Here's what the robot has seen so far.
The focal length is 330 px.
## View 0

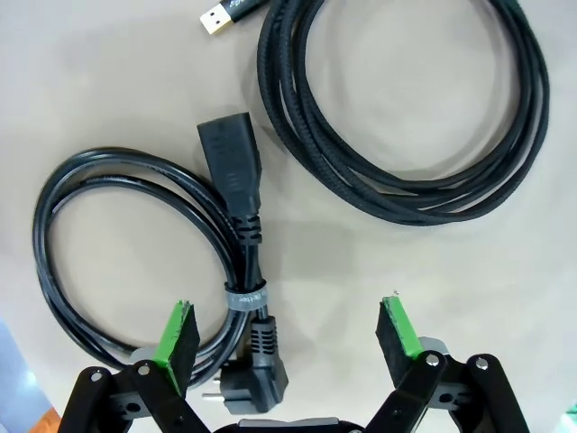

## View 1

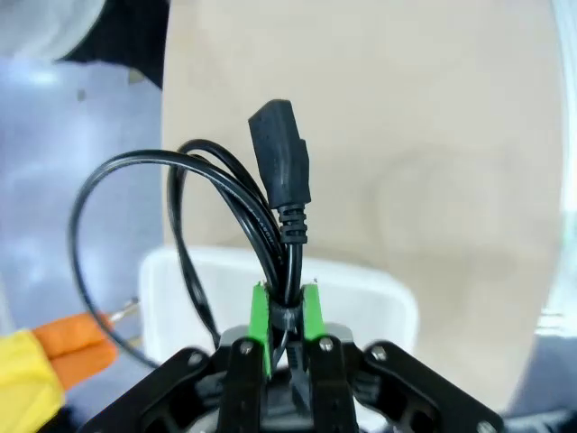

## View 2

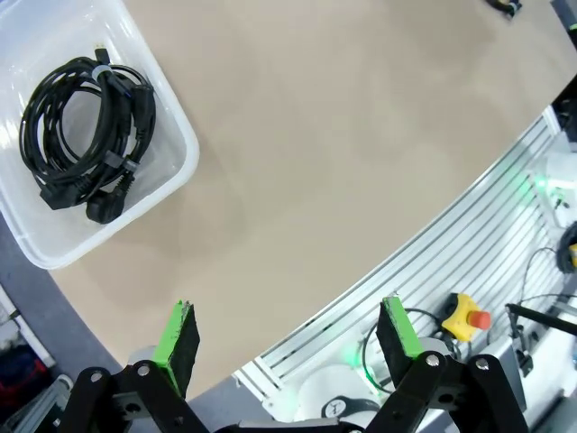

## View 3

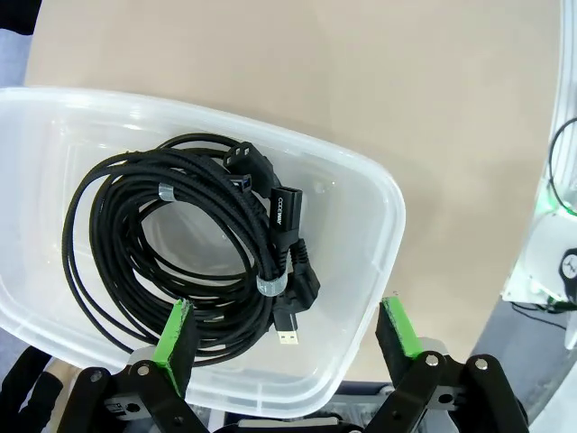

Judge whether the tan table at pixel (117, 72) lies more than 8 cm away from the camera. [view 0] Yes.
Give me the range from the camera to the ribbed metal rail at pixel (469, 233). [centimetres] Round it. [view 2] 64 cm.
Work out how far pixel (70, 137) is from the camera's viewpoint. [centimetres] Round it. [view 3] 26 cm.
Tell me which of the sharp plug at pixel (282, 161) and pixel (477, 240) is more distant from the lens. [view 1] Pixel (477, 240) sits farther back.
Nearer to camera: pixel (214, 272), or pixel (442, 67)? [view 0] Pixel (442, 67) is nearer.
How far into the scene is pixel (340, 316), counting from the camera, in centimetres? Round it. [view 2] It's roughly 60 cm from the lens.
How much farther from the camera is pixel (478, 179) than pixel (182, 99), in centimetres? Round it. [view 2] 26 cm more distance.
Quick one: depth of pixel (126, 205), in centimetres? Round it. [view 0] I'd say 16 cm.
